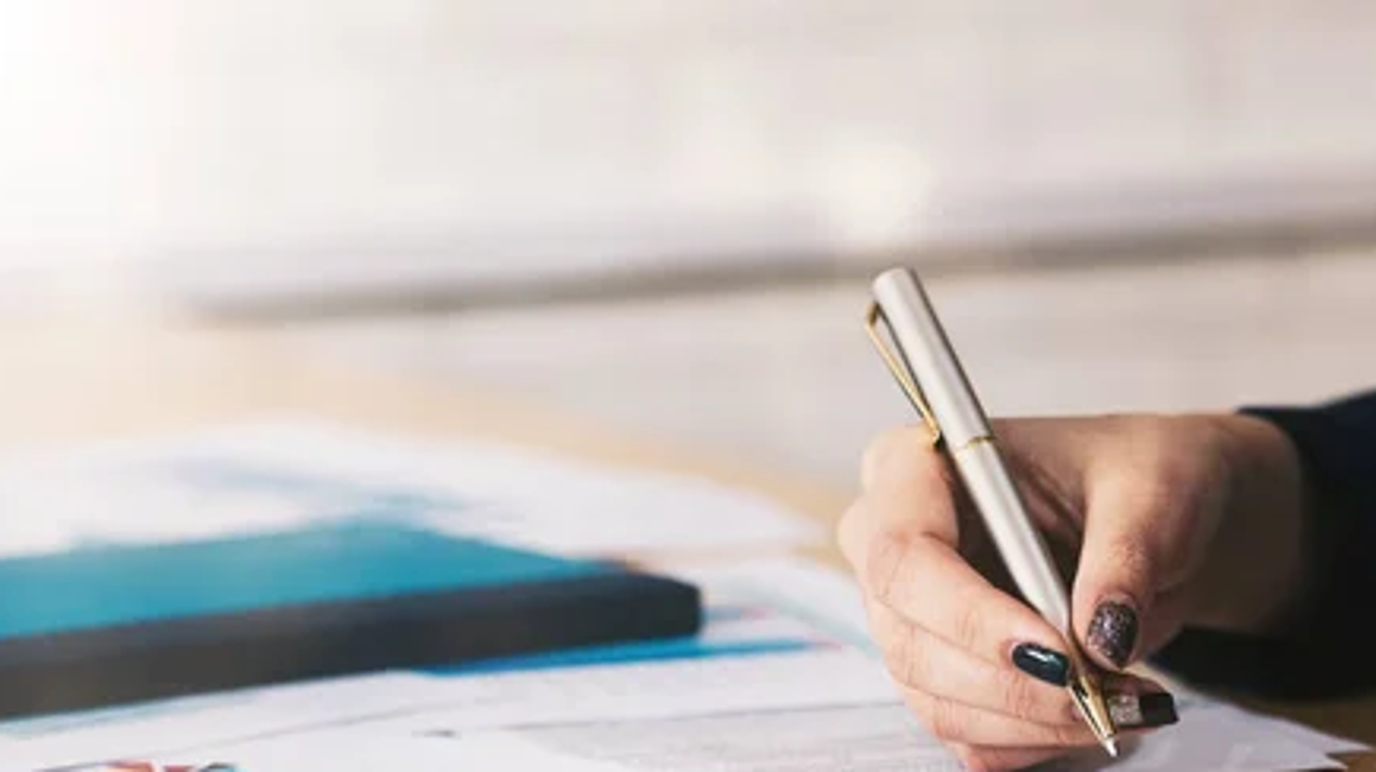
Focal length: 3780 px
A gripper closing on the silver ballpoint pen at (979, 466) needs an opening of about one centimetre.
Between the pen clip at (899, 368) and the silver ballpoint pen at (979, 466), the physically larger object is the silver ballpoint pen.
